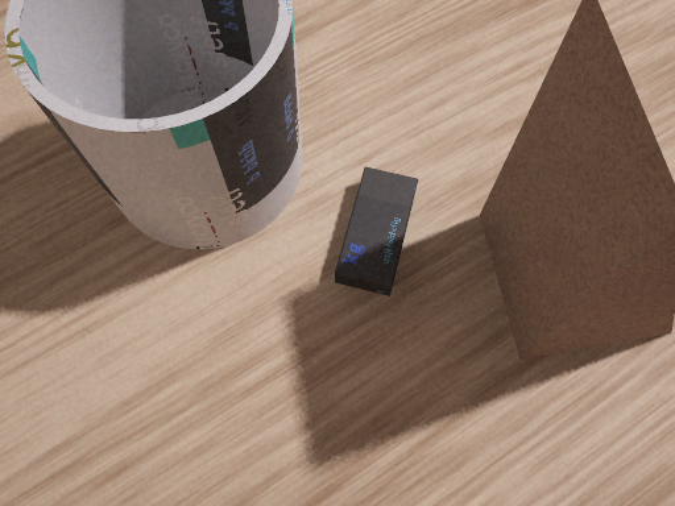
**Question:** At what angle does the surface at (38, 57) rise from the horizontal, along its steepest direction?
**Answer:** 89 deg

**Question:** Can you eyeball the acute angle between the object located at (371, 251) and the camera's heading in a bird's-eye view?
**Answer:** 15 deg

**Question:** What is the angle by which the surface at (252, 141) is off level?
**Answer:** 89 deg

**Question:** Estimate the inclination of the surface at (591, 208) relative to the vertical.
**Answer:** 0 deg

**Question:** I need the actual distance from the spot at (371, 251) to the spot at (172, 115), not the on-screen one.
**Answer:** 11 centimeters

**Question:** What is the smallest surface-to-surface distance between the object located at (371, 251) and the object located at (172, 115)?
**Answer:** 3 centimeters

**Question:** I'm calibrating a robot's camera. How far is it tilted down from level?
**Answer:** 68 deg

